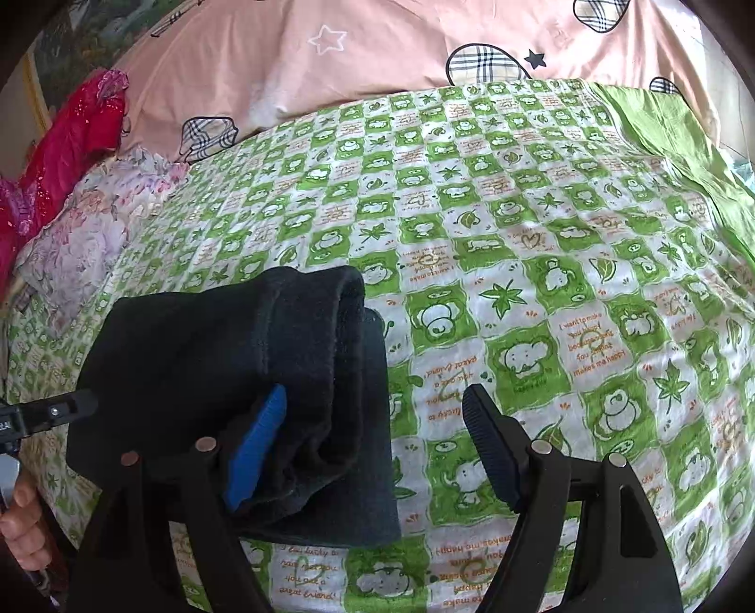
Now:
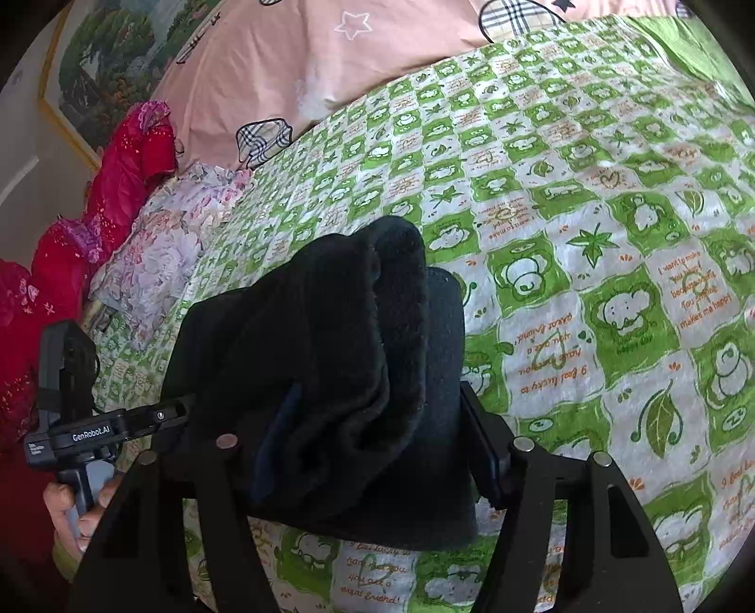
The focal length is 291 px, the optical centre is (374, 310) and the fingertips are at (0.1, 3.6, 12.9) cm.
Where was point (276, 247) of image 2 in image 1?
[203, 254]
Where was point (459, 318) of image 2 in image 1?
[382, 353]
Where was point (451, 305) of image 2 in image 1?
[376, 342]
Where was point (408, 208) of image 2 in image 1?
[337, 239]
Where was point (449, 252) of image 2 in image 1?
[371, 289]
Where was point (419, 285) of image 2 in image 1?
[357, 327]
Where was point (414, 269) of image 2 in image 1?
[355, 312]
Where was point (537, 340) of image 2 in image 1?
[444, 376]
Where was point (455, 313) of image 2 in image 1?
[379, 349]
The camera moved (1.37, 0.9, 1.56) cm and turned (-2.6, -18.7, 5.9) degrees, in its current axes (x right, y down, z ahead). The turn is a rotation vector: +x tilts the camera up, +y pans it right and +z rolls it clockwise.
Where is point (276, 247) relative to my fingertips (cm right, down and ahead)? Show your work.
In image 1: (203, 254)
Lens distortion: too large to triangulate
Depth ≈ 33.0 cm
Right of the camera ≈ -11.7 cm
Down from the camera ≈ -7.6 cm
Offset = (right, down, depth) − fingertips = (-11.7, -7.6, 33.0) − (0.1, 3.6, 12.9) = (-11.8, -11.2, 20.1) cm
Would closing now pinch that exact spot? no
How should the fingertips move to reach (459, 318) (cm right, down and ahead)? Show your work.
In image 1: (382, 353)
Lens distortion: too large to triangulate
Depth ≈ 12.2 cm
Right of the camera = (x − centre x) × depth ÷ focal length = (459 − 374) × 12.2 ÷ 291 = 3.6 cm
Down from the camera = (y − centre y) × depth ÷ focal length = (318 − 310) × 12.2 ÷ 291 = 0.3 cm
Offset = (right, down, depth) − fingertips = (3.6, 0.3, 12.2) − (0.1, 3.6, 12.9) = (3.5, -3.3, -0.7) cm
Would closing now pinch that exact spot? no
